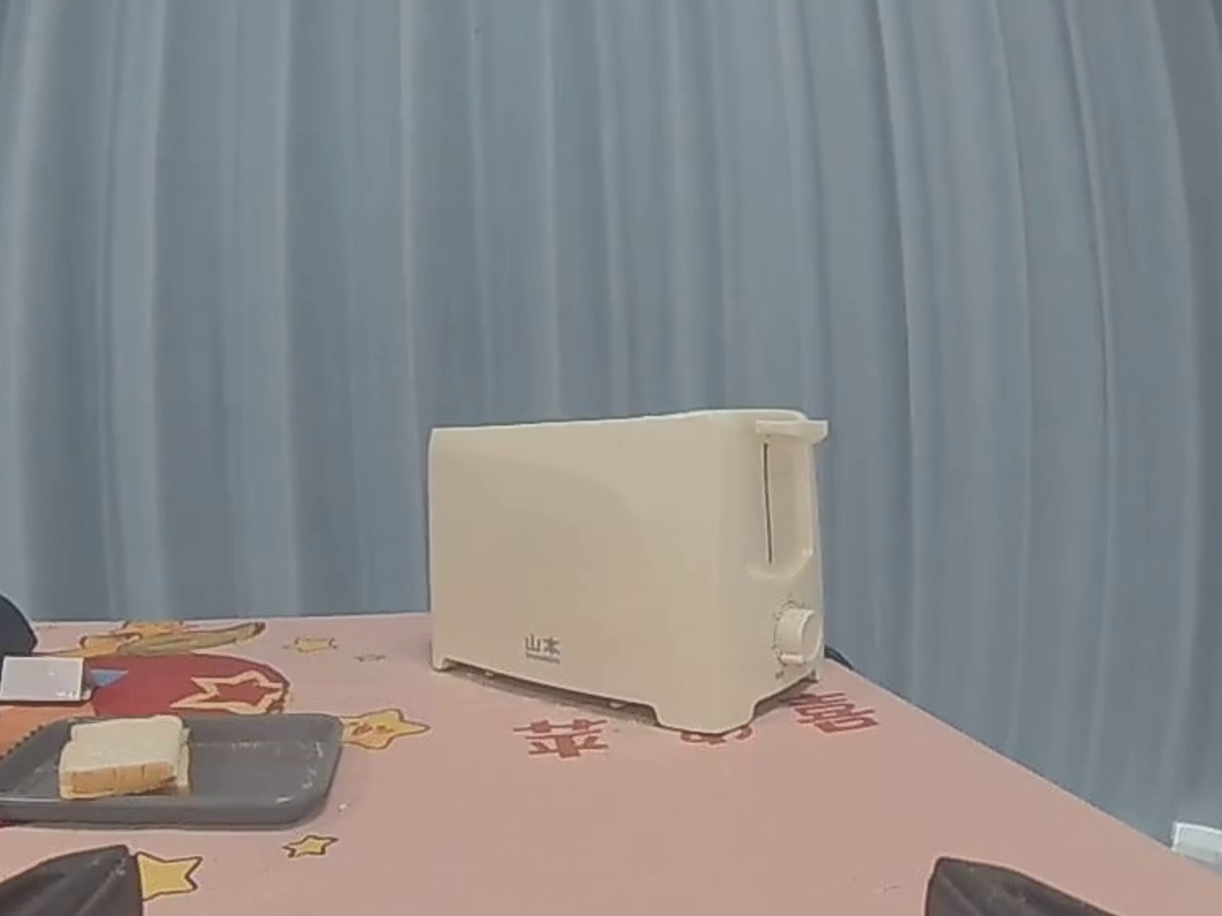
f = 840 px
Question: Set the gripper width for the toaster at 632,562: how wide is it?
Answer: 147 millimetres.

